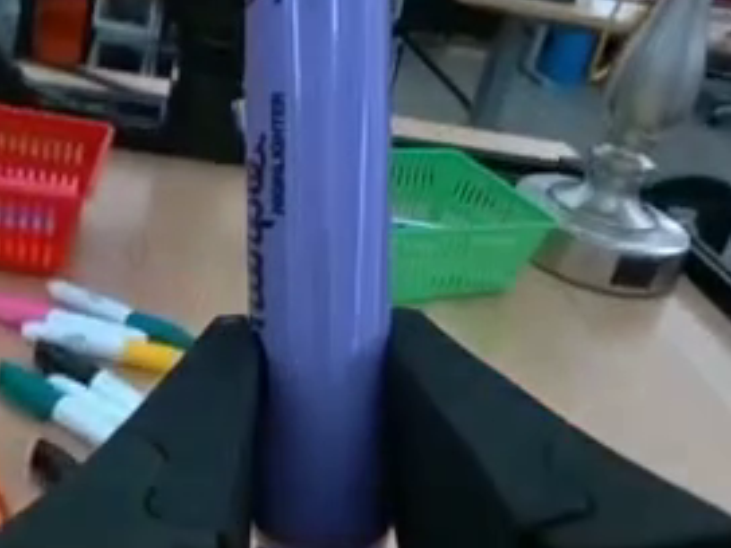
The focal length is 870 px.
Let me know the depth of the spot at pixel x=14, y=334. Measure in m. Depth: 0.406 meters.
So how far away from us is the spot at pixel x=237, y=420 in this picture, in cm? That's 7.6 centimeters.
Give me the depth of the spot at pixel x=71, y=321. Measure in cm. That's 41.3 centimeters.
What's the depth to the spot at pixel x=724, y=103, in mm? Approximately 4746 millimeters.
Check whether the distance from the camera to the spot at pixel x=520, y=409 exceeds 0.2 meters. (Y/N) N
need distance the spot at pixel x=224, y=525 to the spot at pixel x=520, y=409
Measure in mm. Around 32 millimeters.
